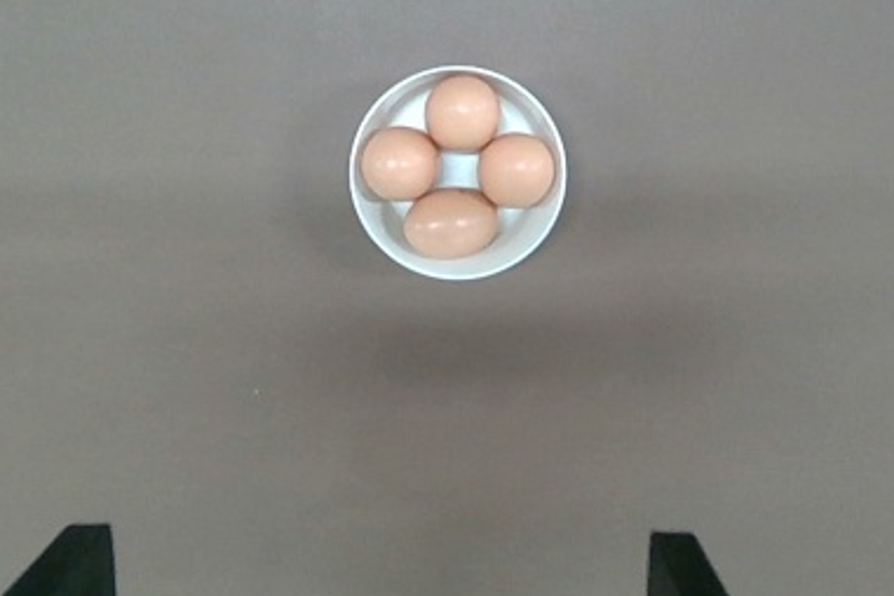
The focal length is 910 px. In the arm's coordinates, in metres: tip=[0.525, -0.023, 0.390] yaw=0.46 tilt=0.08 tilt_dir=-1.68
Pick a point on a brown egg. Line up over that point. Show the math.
Brown egg: at (451, 226)
Spot straight below the gripper: (449, 213)
Gap right in the image ≈ 0.001 m
Gap up in the image ≈ -0.007 m
Image right, in the arm's axes = (cos(yaw), sin(yaw)) = (cos(0.46), sin(0.46)) = (0.896, 0.444)
Image up, in the arm's axes = (-sin(yaw), cos(yaw)) = (-0.444, 0.896)
Move = gap right × image right + gap up × image up = 0.001 × (0.896, 0.444) + (-0.007) × (-0.444, 0.896) = (0.004, -0.006) m
Target = tip + move = (0.525, -0.023) + (0.004, -0.006) = (0.529, -0.029) m
Distance to move = √(0.004² + (-0.006)²) = 0.007 m
Lined up to begin with (within 0.02 m)? 0.007 < 0.02, so yes
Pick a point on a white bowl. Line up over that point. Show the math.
White bowl: at (400, 109)
Spot straight below the gripper: (449, 213)
Gap right in the image ≈ -0.029 m
Gap up in the image ≈ 0.057 m
Image right, in the arm's axes = (cos(yaw), sin(yaw)) = (cos(0.46), sin(0.46)) = (0.896, 0.444)
Image up, in the arm's axes = (-sin(yaw), cos(yaw)) = (-0.444, 0.896)
Move = gap right × image right + gap up × image up = -0.029 × (0.896, 0.444) + 0.057 × (-0.444, 0.896) = (-0.051, 0.038) m
Target = tip + move = (0.525, -0.023) + (-0.051, 0.038) = (0.474, 0.015) m
Distance to move = √((-0.051)² + 0.038²) = 0.064 m
Lined up to begin with (within 0.02 m)? 0.064 ≥ 0.02, so no
